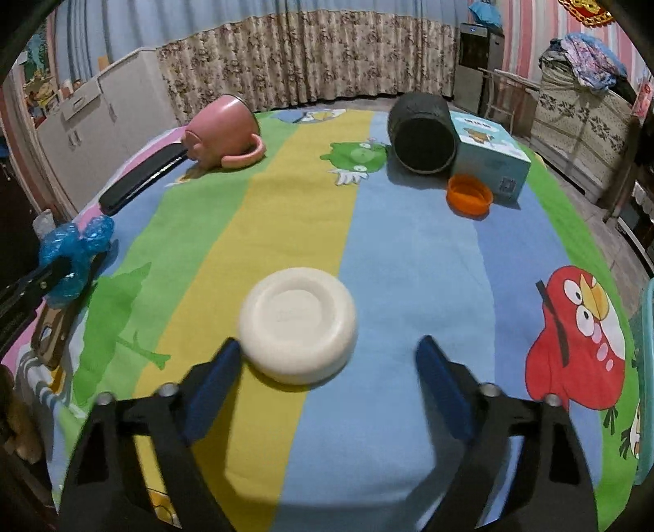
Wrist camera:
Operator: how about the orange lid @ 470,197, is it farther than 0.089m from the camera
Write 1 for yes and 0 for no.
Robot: 1
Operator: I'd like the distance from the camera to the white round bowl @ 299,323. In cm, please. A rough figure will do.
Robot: Depth: 11cm.
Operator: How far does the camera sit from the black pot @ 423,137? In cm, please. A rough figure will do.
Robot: I'd estimate 18cm.
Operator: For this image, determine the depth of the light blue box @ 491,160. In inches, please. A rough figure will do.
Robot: Approximately 6in.
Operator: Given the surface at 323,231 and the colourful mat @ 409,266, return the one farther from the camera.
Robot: the surface at 323,231
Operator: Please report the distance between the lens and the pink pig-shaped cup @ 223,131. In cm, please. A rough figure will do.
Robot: Looks like 22cm.
